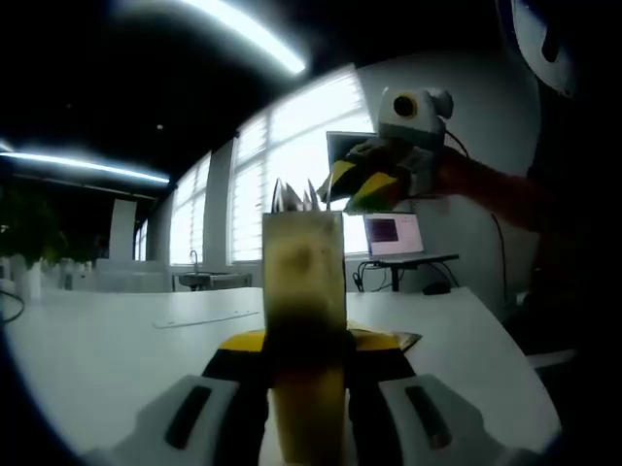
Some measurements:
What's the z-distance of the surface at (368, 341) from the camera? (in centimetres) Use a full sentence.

The depth of the surface at (368, 341) is 8.9 centimetres.

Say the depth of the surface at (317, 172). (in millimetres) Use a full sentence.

The surface at (317, 172) sits 1877 millimetres from the camera.

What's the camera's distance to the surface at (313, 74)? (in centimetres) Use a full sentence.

The surface at (313, 74) appears at a camera distance of 200.2 centimetres.

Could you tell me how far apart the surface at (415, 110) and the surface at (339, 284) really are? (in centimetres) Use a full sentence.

The distance separating the surface at (415, 110) and the surface at (339, 284) is roughly 19.9 centimetres.

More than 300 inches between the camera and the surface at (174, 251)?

No.

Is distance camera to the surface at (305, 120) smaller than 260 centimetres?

Yes.

